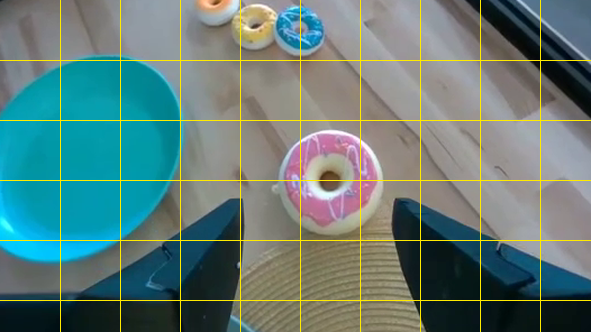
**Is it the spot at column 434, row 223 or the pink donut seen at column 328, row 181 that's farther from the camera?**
the pink donut seen at column 328, row 181

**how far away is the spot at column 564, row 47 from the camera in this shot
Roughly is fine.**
about 0.31 m

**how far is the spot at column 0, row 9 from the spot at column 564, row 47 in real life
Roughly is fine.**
about 0.61 m

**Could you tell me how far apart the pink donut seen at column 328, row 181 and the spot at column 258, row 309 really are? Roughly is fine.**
about 0.11 m

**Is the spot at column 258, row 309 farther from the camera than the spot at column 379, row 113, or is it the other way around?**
the spot at column 379, row 113

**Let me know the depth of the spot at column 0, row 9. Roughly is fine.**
about 0.43 m

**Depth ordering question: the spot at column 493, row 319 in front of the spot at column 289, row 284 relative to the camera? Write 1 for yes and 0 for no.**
1

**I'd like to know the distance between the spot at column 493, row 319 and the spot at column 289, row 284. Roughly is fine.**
about 0.23 m

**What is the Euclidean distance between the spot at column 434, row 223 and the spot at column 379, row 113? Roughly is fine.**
about 0.25 m

